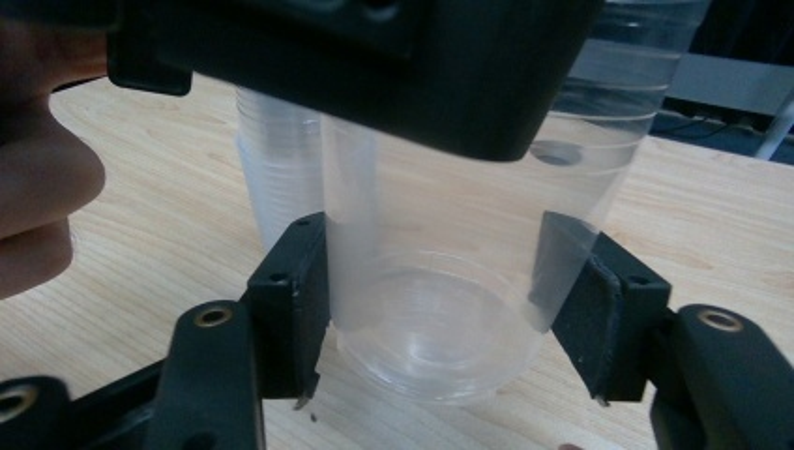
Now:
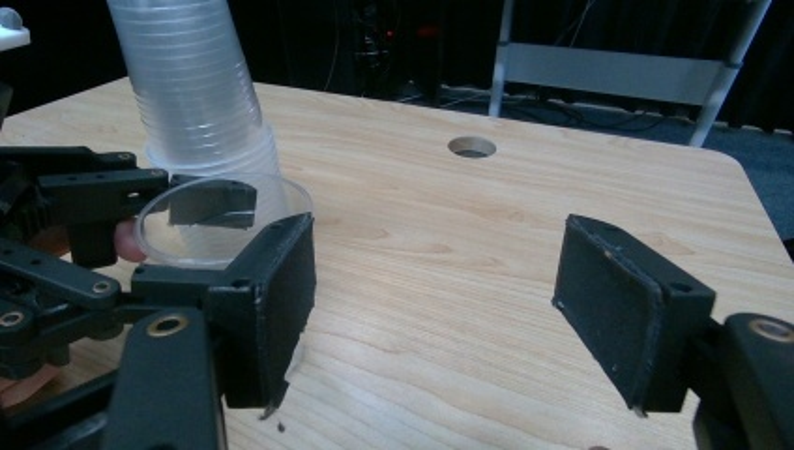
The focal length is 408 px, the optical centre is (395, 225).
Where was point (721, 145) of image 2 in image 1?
[790, 159]
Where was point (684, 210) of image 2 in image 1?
out of view
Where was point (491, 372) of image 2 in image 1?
[613, 429]
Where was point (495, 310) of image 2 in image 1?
hidden
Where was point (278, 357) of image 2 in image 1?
on the gripper
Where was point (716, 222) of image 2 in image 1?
out of view
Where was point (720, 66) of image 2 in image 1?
out of view
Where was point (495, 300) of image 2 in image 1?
hidden
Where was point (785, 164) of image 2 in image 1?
out of view
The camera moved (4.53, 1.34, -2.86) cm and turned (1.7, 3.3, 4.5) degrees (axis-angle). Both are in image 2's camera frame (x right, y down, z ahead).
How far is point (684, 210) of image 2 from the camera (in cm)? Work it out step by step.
Match in image 1: out of view, so can't triangulate
Depth by eye ~ 32.9 cm
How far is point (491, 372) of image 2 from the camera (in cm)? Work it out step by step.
Match in image 1: (613, 429)
Lens distortion: small
Without the rotation = (613, 429) rotated by (-1.7, -3.3, -4.5) degrees = (602, 421)
Shift in x = 602 - 491 = 111 px
Pixels from centre = 602 - 395 = 207 px
Depth = (focal length * move right - pixels from centre * move ahead) / shift = (408 * 4.53 - 207 * (-2.86)) / 111 = (1848.24 - (-592.02)) / 111 = 2440.26 / 111 = 22.0 cm
